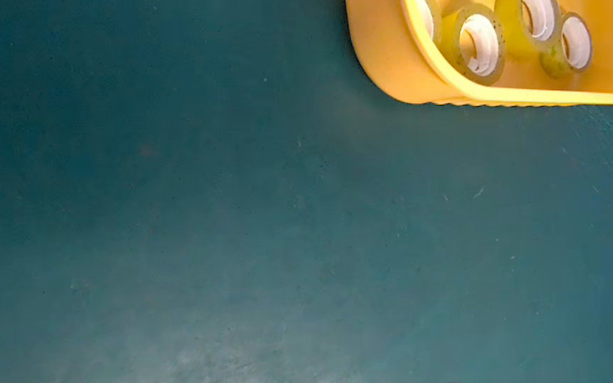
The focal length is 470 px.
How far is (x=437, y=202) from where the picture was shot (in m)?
0.280

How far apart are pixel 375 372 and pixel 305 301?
0.189 ft

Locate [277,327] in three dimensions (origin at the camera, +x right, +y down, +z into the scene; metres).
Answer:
(-0.012, 0.061, 0.233)

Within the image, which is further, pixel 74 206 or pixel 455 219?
pixel 455 219

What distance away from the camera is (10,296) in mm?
188

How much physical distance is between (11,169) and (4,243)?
25 mm

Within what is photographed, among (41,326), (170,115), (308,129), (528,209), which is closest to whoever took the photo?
(41,326)

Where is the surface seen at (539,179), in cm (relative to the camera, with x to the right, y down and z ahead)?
(17.0, -0.7, 32.6)

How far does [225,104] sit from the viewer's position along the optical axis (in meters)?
0.224

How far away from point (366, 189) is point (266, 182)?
58 millimetres

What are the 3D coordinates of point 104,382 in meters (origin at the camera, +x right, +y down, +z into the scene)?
(-0.079, 0.071, 0.201)

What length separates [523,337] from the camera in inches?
12.32

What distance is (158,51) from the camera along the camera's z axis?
0.212 m

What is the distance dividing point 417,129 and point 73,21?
0.179 meters

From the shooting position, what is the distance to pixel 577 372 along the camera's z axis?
0.340 m

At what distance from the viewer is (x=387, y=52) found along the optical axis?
0.711 feet

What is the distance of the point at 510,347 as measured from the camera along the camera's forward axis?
12.05 inches

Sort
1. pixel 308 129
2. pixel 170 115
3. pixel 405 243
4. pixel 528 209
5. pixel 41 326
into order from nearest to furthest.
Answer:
1. pixel 41 326
2. pixel 170 115
3. pixel 308 129
4. pixel 405 243
5. pixel 528 209

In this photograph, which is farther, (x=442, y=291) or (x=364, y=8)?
(x=442, y=291)

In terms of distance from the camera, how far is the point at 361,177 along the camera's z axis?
25.6cm

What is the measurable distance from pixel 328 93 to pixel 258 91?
0.128 feet

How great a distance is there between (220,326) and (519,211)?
213mm
